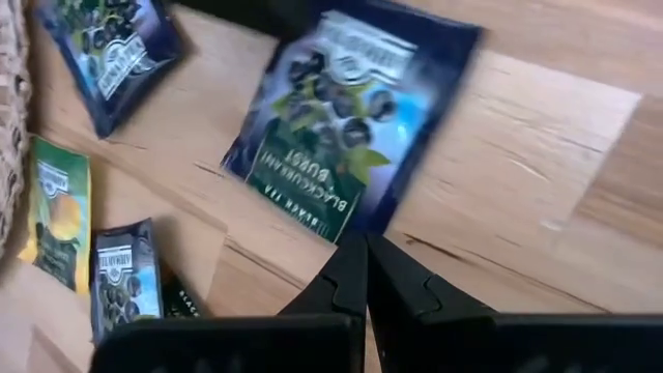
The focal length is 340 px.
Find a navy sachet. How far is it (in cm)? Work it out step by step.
Position in the image: (347, 118)
Endpoints: (269, 62), (426, 146)
Size in pixels = sqrt((426 - 269)^2 + (146 - 62)^2) = 178 px
True size ≈ 5.6 cm
Depth = focal length * true size / size in pixels = 340 * 5.6 / 178 = 10.7 cm
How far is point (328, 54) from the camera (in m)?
0.100
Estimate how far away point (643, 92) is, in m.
0.074
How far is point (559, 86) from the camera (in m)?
0.080
